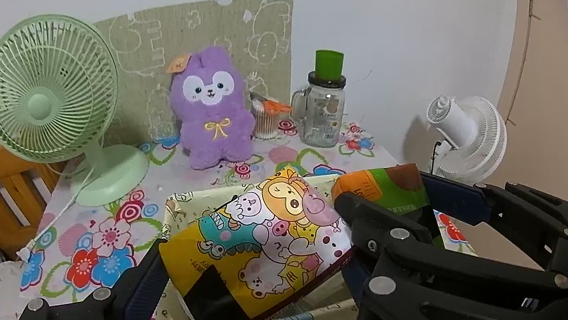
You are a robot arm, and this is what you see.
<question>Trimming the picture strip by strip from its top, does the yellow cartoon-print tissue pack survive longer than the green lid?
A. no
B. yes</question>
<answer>B</answer>
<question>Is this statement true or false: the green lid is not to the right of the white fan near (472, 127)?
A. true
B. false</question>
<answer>A</answer>
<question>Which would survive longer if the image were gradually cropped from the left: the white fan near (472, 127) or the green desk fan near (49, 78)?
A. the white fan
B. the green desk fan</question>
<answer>A</answer>
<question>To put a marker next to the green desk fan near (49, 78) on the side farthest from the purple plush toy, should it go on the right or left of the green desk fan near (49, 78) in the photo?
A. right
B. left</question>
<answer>B</answer>
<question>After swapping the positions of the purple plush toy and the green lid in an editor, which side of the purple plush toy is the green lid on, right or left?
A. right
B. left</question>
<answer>B</answer>
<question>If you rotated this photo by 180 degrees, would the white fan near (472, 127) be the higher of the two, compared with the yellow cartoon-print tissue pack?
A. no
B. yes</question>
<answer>A</answer>
